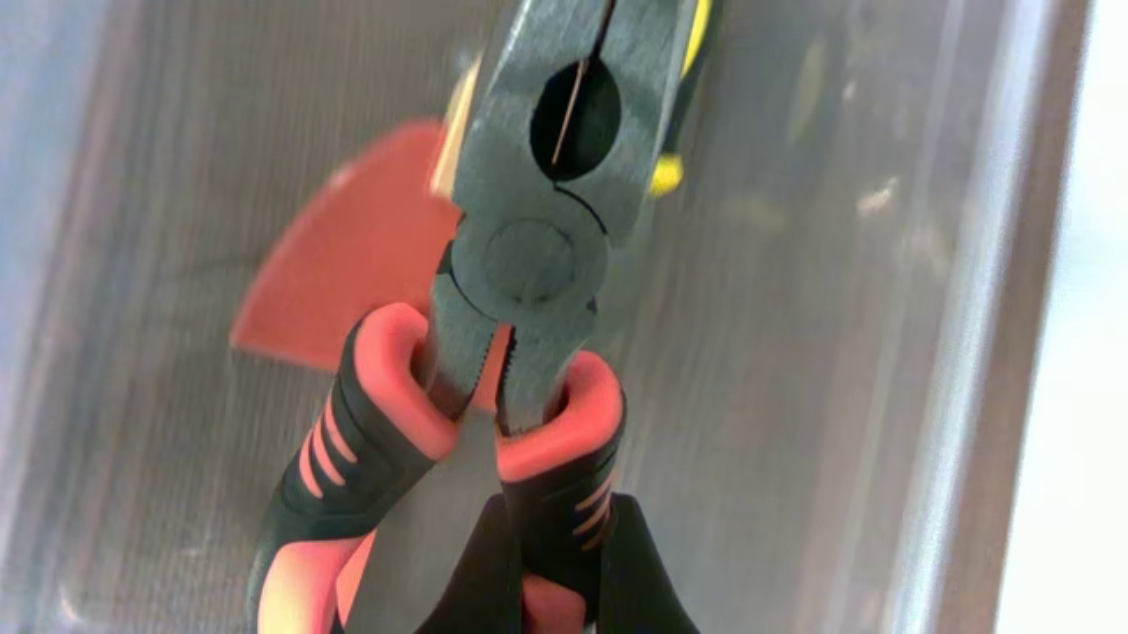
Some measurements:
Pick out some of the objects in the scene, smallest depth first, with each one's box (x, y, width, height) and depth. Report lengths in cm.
1. red plastic scraper: [231, 122, 229, 248], 14.8 cm
2. clear plastic bin: [0, 0, 1056, 632], 23.1 cm

